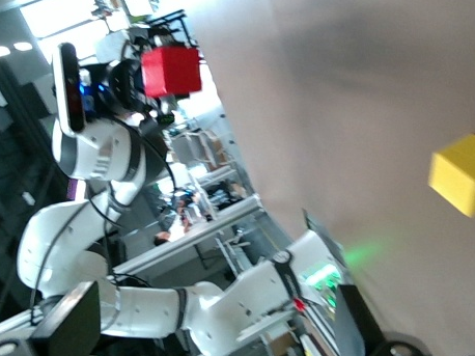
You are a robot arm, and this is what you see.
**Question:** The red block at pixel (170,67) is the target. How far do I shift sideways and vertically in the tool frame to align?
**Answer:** To line the gripper up with the red block at pixel (170,67) in its own frame, it should move 76 mm left and 115 mm up.

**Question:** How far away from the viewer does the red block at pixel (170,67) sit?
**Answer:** From the lens, the red block at pixel (170,67) is about 464 mm away.

